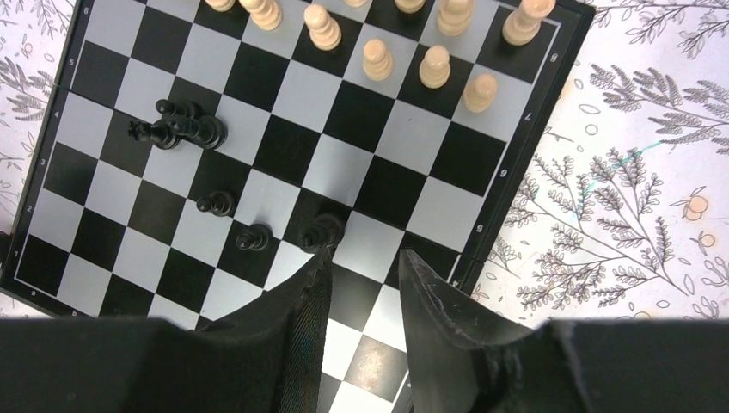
the black pawn at pixel <216, 204> or the board at pixel <363, 150> closer to end-of-arm tool = the board
